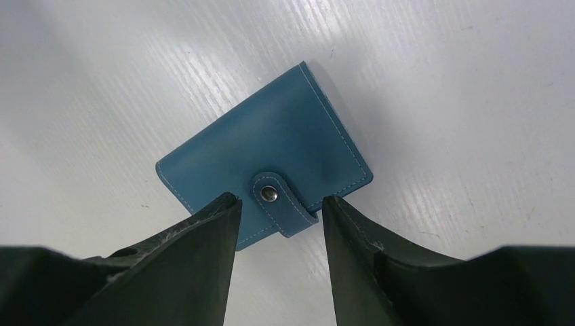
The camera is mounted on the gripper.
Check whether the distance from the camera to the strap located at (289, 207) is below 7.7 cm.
No.

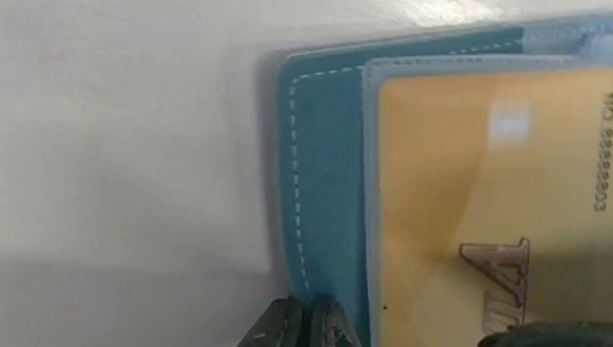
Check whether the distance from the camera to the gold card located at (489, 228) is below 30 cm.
Yes.

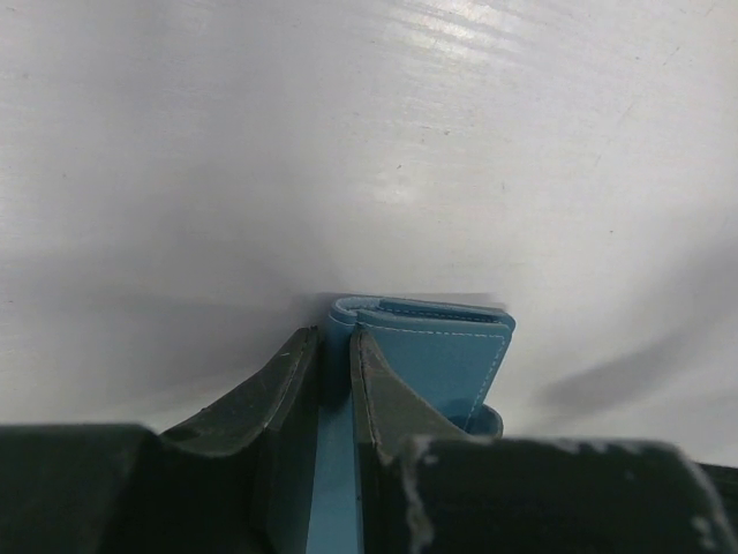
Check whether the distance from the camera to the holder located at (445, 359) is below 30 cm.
Yes.

